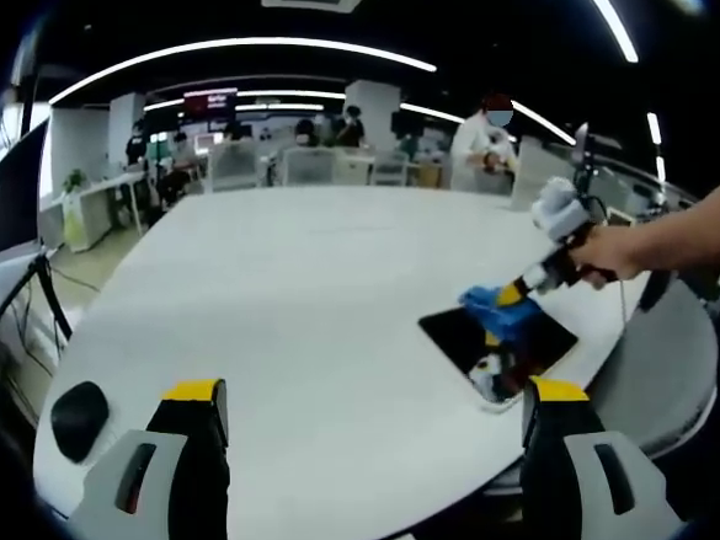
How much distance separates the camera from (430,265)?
1.706ft

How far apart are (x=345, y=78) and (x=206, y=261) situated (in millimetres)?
5075

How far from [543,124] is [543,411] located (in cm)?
651.8

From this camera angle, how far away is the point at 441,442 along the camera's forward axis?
192 mm

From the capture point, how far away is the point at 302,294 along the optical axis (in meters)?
0.398

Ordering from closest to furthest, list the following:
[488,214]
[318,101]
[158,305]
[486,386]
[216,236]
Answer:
[486,386]
[158,305]
[216,236]
[488,214]
[318,101]

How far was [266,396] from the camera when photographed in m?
0.228

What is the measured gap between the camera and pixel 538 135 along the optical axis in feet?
14.245

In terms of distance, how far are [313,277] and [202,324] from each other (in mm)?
205

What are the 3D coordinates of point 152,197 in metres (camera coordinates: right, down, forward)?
(-2.994, -1.014, 2.743)

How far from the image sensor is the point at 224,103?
83.86 inches

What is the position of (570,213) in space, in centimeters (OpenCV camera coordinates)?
(26.1, -6.9, 24.0)

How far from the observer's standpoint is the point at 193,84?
3.160 meters

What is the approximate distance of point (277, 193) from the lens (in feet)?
3.398

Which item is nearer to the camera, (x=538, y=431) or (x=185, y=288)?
(x=538, y=431)

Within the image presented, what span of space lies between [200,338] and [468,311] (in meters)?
0.381

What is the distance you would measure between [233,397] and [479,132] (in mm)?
1912

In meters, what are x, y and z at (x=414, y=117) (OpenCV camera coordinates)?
(1.041, -2.964, 4.373)

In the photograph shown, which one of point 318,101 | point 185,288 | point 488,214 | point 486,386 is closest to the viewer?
point 486,386

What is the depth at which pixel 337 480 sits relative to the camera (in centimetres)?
15.9

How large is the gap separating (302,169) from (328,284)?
1.903m

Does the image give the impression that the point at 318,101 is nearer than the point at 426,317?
No
